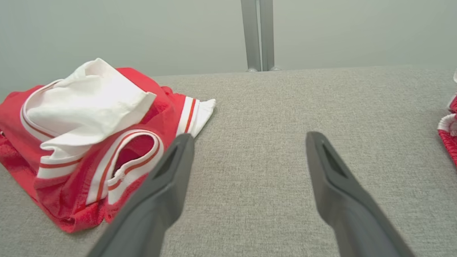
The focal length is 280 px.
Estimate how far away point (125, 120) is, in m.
0.215
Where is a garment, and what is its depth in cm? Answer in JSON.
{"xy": [81, 132], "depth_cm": 22.1}
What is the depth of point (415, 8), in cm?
64.4
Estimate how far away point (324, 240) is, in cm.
20.7
